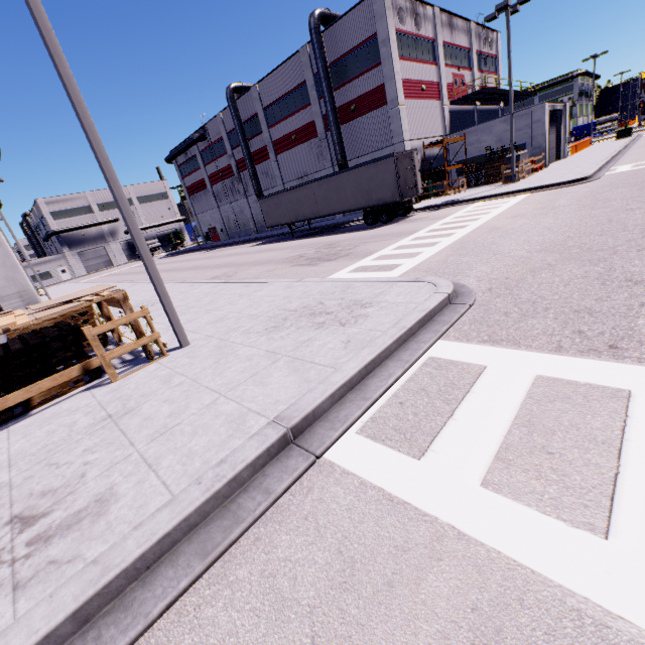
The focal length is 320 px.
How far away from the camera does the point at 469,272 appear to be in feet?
26.5

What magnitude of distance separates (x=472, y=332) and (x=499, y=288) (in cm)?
202

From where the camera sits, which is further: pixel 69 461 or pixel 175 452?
pixel 69 461

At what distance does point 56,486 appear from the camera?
12.5ft

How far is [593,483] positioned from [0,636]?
15.0ft

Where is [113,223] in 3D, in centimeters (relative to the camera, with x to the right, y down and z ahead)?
(-4434, -2105, 6838)

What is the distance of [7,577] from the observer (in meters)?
2.79

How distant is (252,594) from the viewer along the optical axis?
2.44m

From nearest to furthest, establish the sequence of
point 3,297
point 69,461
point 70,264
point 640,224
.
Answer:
1. point 69,461
2. point 640,224
3. point 3,297
4. point 70,264

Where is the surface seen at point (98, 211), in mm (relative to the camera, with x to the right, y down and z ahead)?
(-46064, -22877, 66250)

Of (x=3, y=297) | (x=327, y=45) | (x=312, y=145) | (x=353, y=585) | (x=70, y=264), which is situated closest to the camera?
(x=353, y=585)

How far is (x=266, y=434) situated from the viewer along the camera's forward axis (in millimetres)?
3678

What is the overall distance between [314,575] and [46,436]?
493 cm

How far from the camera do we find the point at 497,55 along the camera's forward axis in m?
38.3

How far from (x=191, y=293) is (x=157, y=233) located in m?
72.2

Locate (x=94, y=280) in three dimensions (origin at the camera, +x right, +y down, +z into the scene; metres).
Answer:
(-30.30, -5.55, 42.81)

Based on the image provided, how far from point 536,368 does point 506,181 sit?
80.8 feet

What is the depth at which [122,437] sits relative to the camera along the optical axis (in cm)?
443

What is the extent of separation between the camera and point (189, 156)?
159 feet

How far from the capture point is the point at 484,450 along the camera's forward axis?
3104 millimetres

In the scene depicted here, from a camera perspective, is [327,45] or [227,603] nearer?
[227,603]

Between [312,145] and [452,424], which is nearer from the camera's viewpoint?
[452,424]

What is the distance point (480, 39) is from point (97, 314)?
45878mm
